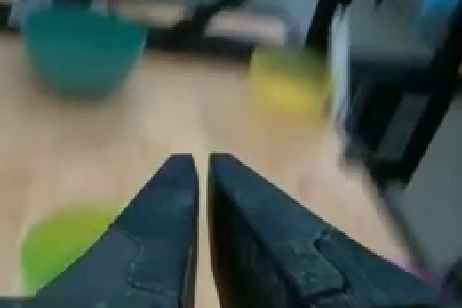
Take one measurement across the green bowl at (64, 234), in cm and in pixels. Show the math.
Actual size ≈ 7.9 cm
Edges: (24, 269), (96, 207)
Size in the image = sqrt((96 - 24)^2 + (269 - 207)^2) = 95 px
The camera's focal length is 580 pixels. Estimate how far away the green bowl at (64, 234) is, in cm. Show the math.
Depth = focal length * actual size / size in the image = 580 * 7.9 / 95 = 48.2 cm
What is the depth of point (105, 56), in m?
0.734
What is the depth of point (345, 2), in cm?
82.0
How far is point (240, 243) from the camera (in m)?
0.080
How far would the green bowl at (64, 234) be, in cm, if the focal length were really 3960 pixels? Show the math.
Depth = focal length * actual size / size in the image = 3960 * 7.9 / 95 = 329.3 cm
